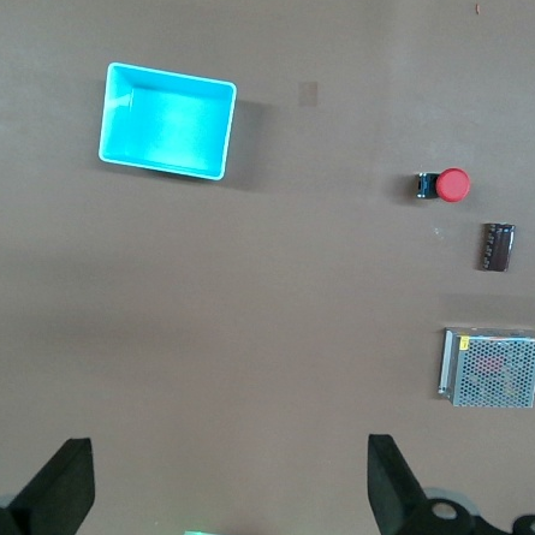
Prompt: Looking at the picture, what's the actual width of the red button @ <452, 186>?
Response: 40 mm

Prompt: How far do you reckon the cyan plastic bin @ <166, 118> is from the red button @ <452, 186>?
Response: 356 mm

